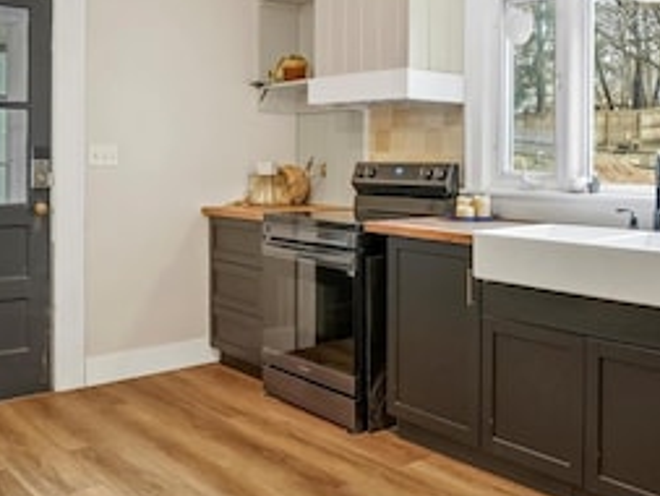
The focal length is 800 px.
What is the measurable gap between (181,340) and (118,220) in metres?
0.76

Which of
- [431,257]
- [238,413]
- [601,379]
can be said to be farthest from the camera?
[238,413]

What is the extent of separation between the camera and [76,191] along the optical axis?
4.14 m

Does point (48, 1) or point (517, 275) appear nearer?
point (517, 275)

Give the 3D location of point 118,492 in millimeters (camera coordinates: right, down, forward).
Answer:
(-720, 836, 2985)

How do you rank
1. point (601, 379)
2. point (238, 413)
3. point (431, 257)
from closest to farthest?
point (601, 379)
point (431, 257)
point (238, 413)

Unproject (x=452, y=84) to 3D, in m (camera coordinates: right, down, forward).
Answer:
(0.58, -0.77, 3.66)

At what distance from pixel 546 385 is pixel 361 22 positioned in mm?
1952

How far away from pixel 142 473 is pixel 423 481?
1.04 meters

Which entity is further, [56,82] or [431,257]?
[56,82]

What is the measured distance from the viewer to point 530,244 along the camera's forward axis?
104 inches

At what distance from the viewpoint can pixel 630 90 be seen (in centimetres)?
322

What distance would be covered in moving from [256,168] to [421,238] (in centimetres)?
179

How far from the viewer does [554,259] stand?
2.56m

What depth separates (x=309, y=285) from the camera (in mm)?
3723

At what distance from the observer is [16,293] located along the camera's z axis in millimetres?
4050

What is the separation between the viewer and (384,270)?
342 centimetres

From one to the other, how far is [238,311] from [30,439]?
1216mm

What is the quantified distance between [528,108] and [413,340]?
1.22m

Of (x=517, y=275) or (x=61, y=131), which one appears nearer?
(x=517, y=275)

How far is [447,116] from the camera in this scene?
3.87m

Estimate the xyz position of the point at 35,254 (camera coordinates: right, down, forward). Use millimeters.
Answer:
(-1413, 14, 4083)

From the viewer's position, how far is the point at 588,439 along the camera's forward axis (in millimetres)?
2579
